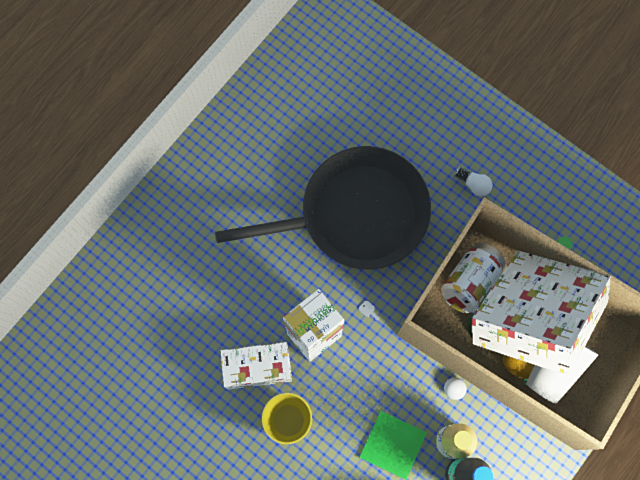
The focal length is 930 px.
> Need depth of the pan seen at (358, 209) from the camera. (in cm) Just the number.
179
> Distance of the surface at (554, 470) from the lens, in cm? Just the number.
168
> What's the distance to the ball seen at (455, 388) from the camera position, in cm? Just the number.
167
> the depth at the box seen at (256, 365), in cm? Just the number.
165
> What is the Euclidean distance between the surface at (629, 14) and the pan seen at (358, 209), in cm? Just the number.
138
